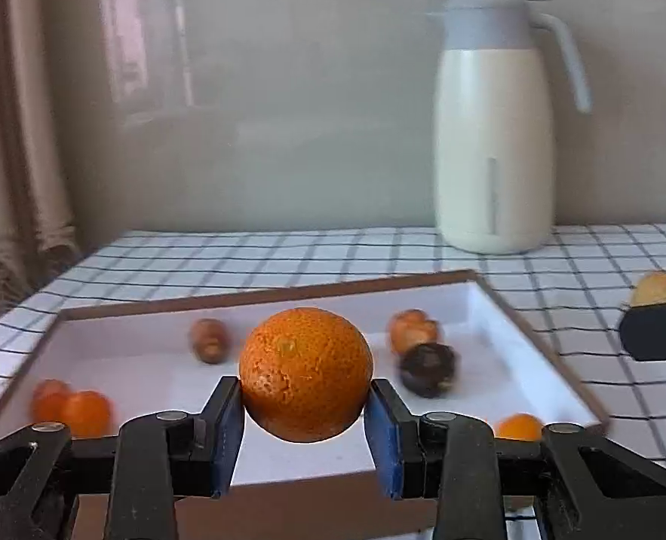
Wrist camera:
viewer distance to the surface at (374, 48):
650mm
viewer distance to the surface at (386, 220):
721mm
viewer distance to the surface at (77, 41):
709mm
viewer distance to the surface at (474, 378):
372mm
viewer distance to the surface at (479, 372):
379mm
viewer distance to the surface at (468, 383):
368mm
